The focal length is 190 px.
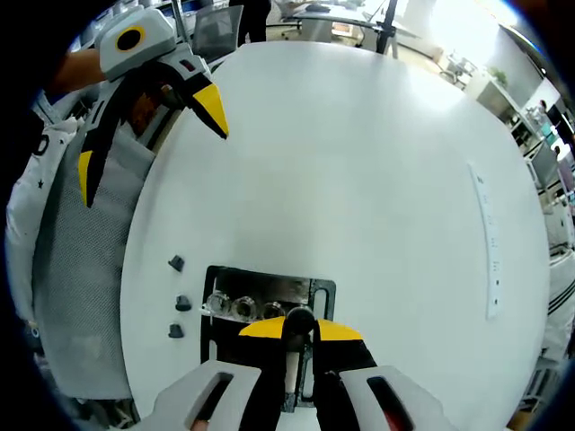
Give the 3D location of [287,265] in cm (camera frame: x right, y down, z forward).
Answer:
(-1.0, 3.8, 19.4)

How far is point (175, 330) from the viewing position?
0.530 ft

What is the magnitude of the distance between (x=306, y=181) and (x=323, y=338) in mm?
179

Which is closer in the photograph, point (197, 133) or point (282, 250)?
point (282, 250)

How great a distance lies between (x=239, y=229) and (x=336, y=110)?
0.781 ft

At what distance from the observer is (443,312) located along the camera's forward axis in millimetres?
174

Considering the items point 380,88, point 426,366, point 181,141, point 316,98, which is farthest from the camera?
point 380,88

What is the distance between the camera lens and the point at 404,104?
0.927ft

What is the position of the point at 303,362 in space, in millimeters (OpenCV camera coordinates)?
(7, 128, 149)

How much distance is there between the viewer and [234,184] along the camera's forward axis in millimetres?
221

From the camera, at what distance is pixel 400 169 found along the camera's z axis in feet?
0.760

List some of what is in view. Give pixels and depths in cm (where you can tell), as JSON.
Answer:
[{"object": "white power strip", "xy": [489, 241]}, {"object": "dark rubber stopper", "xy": [299, 319], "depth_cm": 11.3}, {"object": "dark vise", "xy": [321, 292], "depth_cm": 18.5}]

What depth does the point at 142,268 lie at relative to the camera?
0.188 meters

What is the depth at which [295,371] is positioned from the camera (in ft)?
0.460

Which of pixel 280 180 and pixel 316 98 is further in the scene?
pixel 316 98

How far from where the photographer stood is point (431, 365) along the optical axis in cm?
15.3

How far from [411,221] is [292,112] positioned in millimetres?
234

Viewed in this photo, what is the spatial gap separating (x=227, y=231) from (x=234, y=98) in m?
0.253
